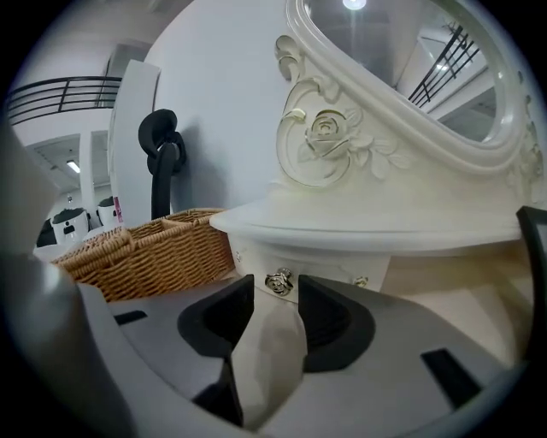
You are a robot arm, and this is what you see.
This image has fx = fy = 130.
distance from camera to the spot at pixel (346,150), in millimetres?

159 millimetres

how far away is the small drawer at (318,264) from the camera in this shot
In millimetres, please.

115 millimetres

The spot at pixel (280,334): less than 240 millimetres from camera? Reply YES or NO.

YES

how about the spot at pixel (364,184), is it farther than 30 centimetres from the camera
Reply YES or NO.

NO

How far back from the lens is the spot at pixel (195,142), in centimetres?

36 centimetres

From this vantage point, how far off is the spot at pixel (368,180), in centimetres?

16 centimetres

